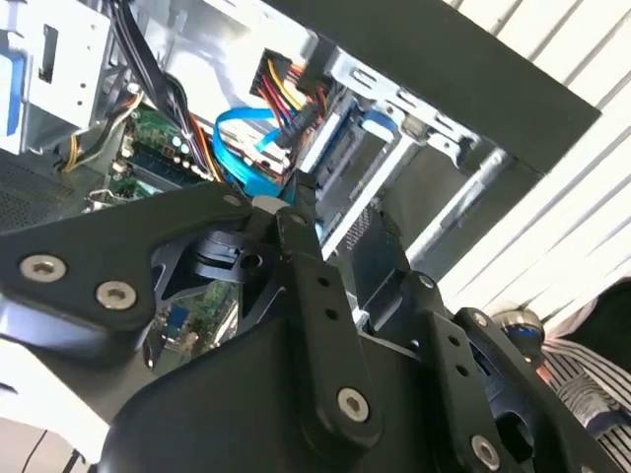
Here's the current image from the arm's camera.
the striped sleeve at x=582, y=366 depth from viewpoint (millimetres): 709
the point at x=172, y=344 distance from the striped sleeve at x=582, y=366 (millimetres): 714
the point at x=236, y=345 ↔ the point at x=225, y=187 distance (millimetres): 59
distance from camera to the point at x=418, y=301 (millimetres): 117
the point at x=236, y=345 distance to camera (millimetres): 75
